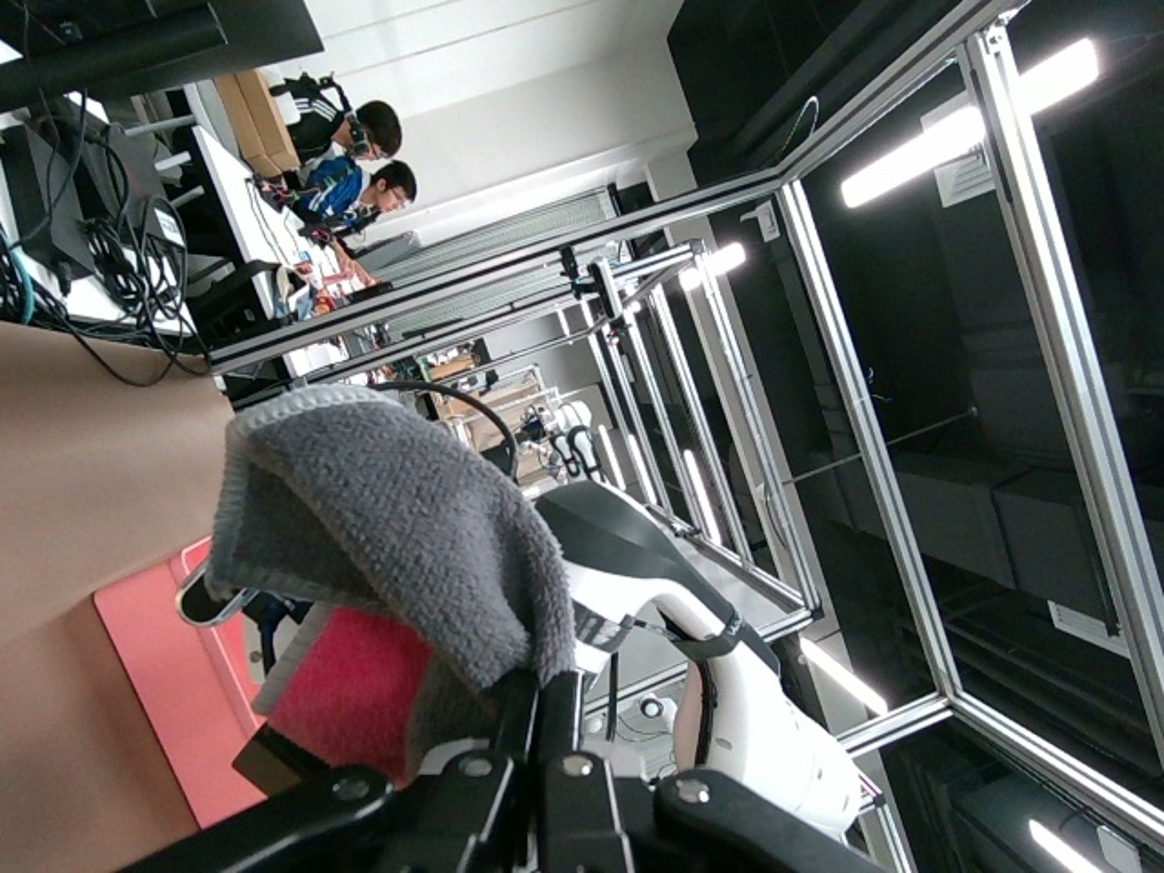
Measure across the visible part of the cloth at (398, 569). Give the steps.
Real size ≈ 8.1 cm
Edges: (234, 419), (508, 670)
Apparent size = sqrt((508 - 234)^2 + (670 - 419)^2) = 372 px
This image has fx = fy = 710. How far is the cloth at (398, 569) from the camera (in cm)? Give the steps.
Distance from the camera = focal length * real size / apparent size = 710 * 8.1 / 372 = 15.5 cm
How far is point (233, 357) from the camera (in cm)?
136.4
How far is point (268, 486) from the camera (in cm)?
16.0
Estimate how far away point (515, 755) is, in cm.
12.6
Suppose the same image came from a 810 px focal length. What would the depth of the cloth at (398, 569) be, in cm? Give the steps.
Distance from the camera = focal length * real size / apparent size = 810 * 8.1 / 372 = 17.6 cm
